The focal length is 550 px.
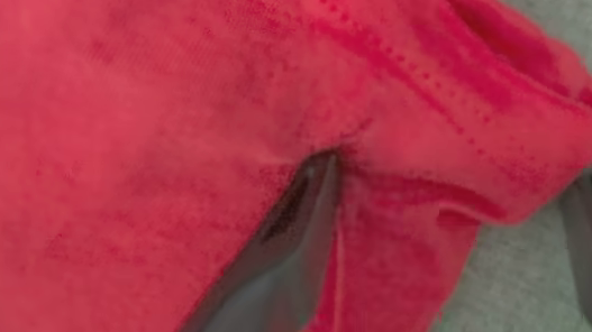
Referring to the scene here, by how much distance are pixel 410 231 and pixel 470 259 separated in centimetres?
1.0

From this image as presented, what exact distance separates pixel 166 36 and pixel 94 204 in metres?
0.031

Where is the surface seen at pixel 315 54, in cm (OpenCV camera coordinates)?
(0.3, -1.7, 8.3)

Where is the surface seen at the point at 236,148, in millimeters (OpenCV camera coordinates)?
(-9, -3, 90)

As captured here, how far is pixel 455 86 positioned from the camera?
3.11 inches

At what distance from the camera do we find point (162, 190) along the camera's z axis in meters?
0.096

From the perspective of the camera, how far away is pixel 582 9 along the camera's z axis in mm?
69

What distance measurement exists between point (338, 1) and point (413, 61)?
0.047ft

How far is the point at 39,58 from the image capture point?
9.6 cm

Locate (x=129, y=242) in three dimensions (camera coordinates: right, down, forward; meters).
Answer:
(-0.027, 0.013, 0.100)

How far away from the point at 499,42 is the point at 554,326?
0.152 ft

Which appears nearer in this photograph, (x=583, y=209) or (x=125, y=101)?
(x=583, y=209)

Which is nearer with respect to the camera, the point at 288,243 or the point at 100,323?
the point at 288,243

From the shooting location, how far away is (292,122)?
0.087m

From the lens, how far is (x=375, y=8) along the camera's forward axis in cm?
8.0

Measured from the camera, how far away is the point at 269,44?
0.086 meters

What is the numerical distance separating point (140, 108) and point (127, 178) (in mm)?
12

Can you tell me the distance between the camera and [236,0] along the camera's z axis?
8.6cm

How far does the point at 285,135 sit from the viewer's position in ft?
0.288
